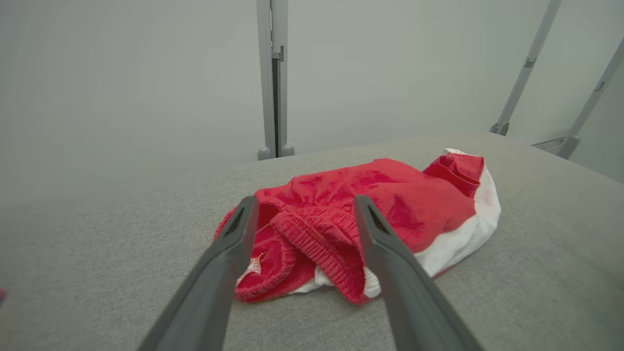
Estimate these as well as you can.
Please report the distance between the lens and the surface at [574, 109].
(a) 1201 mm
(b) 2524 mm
(a) 1201 mm
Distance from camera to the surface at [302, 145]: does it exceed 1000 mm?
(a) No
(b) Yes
(a) No
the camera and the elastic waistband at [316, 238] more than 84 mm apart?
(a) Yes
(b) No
(a) Yes
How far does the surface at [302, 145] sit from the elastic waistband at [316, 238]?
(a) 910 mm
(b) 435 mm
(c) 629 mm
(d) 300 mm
(c) 629 mm
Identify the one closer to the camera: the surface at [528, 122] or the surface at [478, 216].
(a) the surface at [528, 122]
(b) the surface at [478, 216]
(b) the surface at [478, 216]
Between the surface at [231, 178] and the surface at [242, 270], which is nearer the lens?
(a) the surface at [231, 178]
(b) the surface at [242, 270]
(b) the surface at [242, 270]
